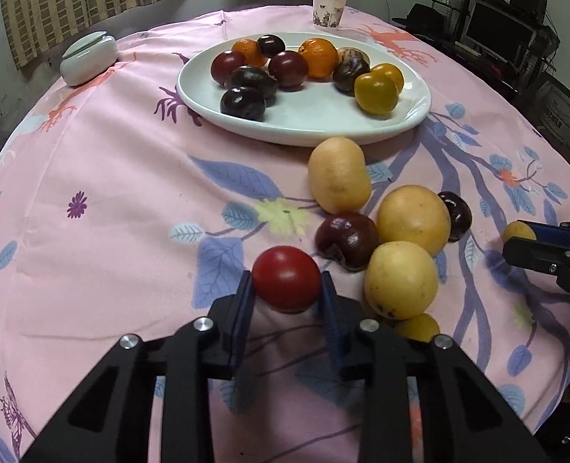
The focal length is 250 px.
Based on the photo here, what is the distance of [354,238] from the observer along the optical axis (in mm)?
118

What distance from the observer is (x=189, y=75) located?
202 millimetres

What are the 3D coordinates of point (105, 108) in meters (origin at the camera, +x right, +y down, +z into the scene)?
(-0.231, -0.152, 0.230)

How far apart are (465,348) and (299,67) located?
259 millimetres

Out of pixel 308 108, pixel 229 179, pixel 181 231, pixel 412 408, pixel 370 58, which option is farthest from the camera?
pixel 370 58

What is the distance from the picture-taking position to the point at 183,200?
0.509 feet

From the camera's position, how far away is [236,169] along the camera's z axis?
17.0 centimetres

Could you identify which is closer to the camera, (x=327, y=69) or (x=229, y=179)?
(x=229, y=179)

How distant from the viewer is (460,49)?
0.672m

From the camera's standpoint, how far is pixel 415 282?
0.094 m

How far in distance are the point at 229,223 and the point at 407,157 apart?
0.146 metres

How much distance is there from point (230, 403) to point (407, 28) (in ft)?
4.859

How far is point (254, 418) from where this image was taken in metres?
0.092

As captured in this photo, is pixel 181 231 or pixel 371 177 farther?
pixel 371 177

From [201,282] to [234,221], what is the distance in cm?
4.2

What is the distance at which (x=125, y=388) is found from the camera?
4.8 cm

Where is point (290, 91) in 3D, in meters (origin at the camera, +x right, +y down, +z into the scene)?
(0.005, -0.136, 0.219)
